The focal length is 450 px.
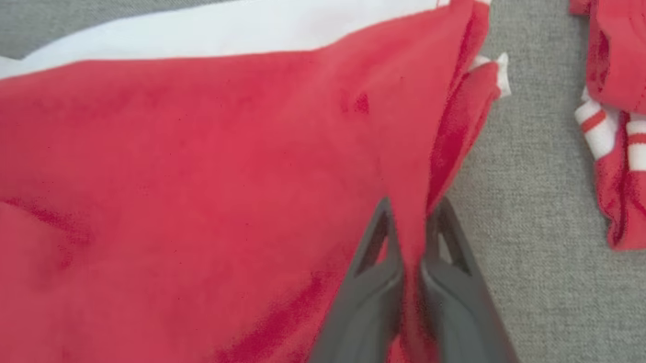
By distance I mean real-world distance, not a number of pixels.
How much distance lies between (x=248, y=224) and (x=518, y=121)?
0.100 meters

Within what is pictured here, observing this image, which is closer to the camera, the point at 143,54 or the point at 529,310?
the point at 529,310

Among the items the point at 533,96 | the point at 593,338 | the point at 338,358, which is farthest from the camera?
the point at 533,96

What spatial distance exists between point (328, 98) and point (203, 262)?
2.58 inches

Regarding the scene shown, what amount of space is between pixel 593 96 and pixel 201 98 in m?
0.133

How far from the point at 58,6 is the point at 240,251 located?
0.454 ft

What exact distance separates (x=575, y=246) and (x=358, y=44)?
0.330 ft

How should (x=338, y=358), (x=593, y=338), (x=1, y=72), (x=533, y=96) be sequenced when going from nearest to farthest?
(x=338, y=358) → (x=593, y=338) → (x=533, y=96) → (x=1, y=72)

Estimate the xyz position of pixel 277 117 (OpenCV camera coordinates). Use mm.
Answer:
(-15, -22, 162)

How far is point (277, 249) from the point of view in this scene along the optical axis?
0.147 m

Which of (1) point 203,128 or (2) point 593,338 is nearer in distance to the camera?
(2) point 593,338

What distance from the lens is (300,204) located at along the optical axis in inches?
5.90

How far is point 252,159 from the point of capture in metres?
0.161

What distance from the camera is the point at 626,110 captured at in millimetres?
127

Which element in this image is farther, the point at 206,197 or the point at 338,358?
the point at 206,197

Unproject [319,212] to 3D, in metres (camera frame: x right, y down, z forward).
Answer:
(-0.001, 0.010, 0.143)

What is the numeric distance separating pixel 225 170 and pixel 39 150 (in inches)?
2.52

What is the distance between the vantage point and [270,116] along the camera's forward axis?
0.163 meters

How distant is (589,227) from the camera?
0.137m

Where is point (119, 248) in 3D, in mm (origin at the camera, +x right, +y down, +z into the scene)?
(-64, 22, 161)

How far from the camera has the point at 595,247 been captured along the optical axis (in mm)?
134

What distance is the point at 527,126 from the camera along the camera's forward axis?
0.152 meters

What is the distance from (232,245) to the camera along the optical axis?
153 millimetres
